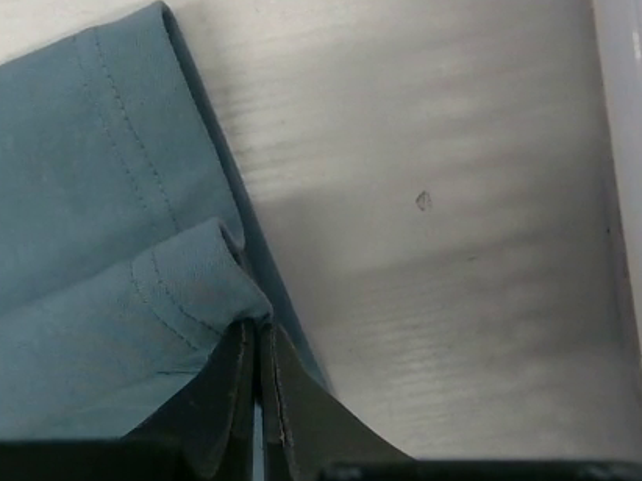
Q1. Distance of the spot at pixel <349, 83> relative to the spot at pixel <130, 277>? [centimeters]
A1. 7.5 cm

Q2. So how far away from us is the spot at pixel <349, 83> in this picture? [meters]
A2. 0.159 m

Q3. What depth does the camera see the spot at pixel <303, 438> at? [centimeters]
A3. 8.1 cm

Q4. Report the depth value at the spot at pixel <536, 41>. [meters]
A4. 0.157 m

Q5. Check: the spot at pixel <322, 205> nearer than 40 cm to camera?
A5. Yes

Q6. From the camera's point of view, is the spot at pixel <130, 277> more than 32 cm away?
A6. No

